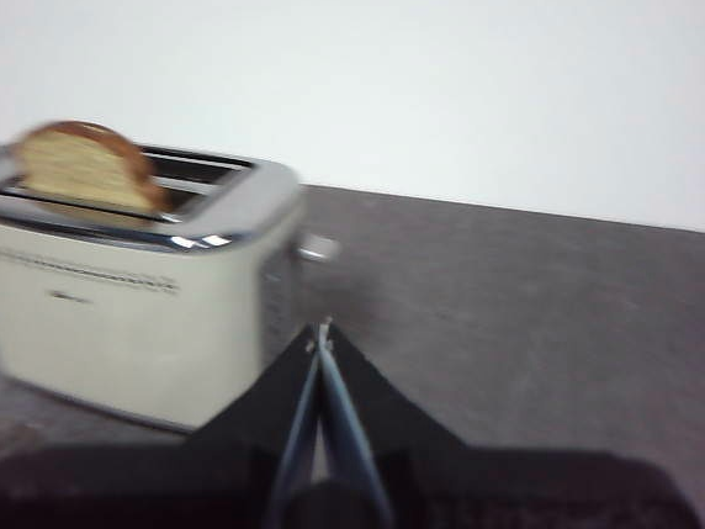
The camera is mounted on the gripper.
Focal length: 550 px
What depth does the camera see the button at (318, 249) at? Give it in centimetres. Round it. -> 43cm
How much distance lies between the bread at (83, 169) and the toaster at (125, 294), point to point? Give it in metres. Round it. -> 0.09m
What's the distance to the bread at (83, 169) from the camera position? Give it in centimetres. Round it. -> 38cm
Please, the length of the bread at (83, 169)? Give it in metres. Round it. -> 0.10m
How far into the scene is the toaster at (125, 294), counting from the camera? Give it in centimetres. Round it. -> 38cm
